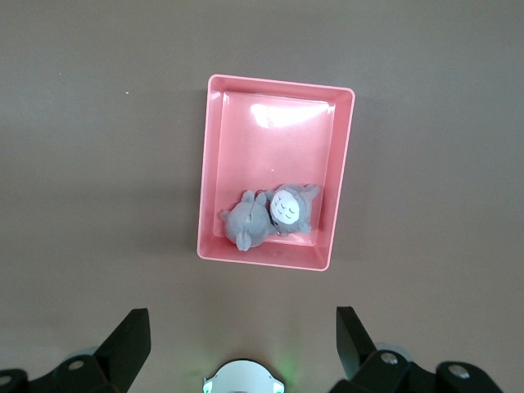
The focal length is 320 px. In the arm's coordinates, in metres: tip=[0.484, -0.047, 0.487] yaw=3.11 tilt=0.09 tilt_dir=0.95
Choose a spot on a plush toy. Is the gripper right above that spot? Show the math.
Plush toy: at (286, 208)
Where the gripper would land: (267, 181)
Offset right in the image ≈ 0.036 m
Offset up in the image ≈ -0.040 m
Image right, in the arm's axes = (cos(yaw), sin(yaw)) = (cos(3.11), sin(3.11)) = (-1.000, 0.032)
Image up, in the arm's axes = (-sin(yaw), cos(yaw)) = (-0.032, -1.000)
Move = offset right × image right + offset up × image up = 0.036 × (-1.000, 0.032) + (-0.040) × (-0.032, -1.000) = (-0.035, 0.041) m
New position = tip + move = (0.484, -0.047) + (-0.035, 0.041) = (0.449, -0.006) m
Distance to move = √((-0.035)² + 0.041²) = 0.054 m
Lined up (within 0.02 m)? 0.054 ≥ 0.02, so no
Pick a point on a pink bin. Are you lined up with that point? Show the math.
Pink bin: at (205, 172)
Where the gripper would land: (267, 181)
Offset right in the image ≈ -0.106 m
Offset up in the image ≈ 0.030 m
Image right, in the arm's axes = (cos(yaw), sin(yaw)) = (cos(3.11), sin(3.11)) = (-1.000, 0.032)
Image up, in the arm's axes = (-sin(yaw), cos(yaw)) = (-0.032, -1.000)
Move = offset right × image right + offset up × image up = -0.106 × (-1.000, 0.032) + 0.030 × (-0.032, -1.000) = (0.105, -0.033) m
New position = tip + move = (0.484, -0.047) + (0.105, -0.033) = (0.589, -0.080) m
Distance to move = √(0.105² + (-0.033)²) = 0.110 m
Lined up (within 0.02 m)? 0.110 ≥ 0.02, so no
